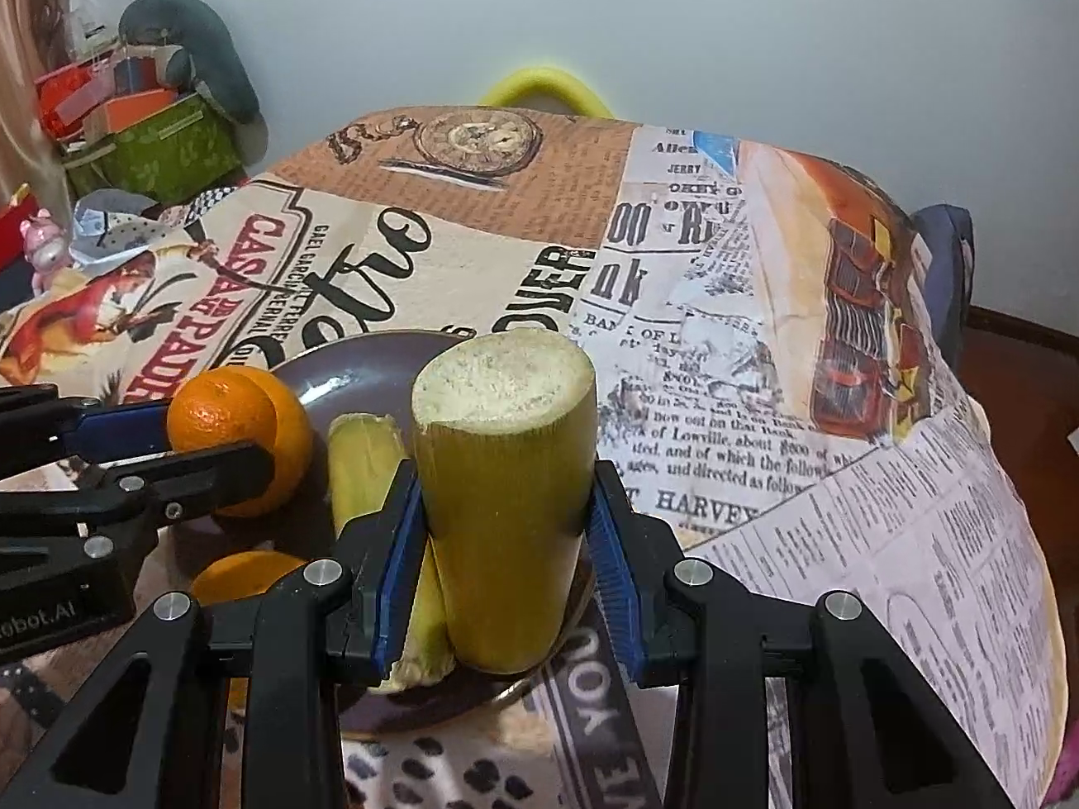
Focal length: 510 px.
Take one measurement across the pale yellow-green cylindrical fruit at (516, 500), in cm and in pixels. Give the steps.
Actual span ≈ 3.4 cm
Edge pixels: (425, 505), (587, 497)
Span in the image = √((587 - 425)² + (505 - 497)²) = 162 px
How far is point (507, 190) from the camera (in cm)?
43.7
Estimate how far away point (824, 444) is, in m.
0.219
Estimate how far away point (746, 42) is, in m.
0.901
